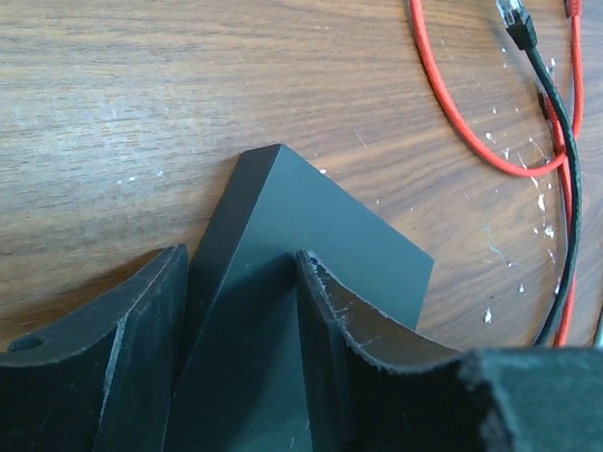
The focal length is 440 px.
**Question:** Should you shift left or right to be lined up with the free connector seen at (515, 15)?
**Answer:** right

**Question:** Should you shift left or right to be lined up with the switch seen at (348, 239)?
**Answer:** right

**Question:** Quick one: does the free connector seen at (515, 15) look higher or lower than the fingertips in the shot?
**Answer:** In the shot, the free connector seen at (515, 15) appears higher than the fingertips.

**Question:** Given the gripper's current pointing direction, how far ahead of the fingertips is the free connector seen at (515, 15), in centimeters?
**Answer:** 18.9 centimeters along the approach axis.

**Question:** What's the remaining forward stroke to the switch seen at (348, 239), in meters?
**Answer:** Still 0.015 meters.

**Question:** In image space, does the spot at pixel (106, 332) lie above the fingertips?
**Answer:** No.

